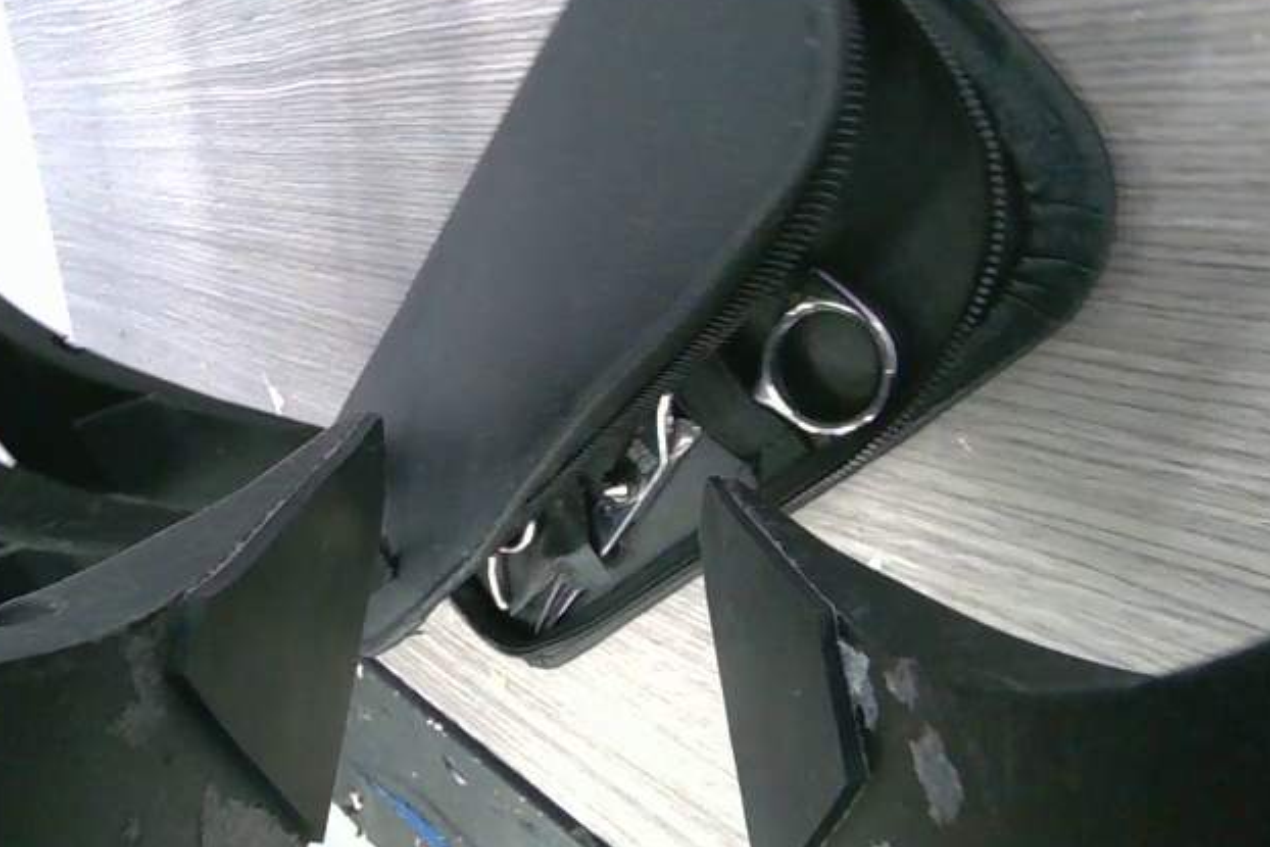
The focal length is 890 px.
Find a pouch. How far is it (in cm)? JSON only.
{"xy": [780, 225], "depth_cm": 14.1}
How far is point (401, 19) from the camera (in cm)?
24.5
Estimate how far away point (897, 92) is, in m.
0.141
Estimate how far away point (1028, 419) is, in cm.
14.6
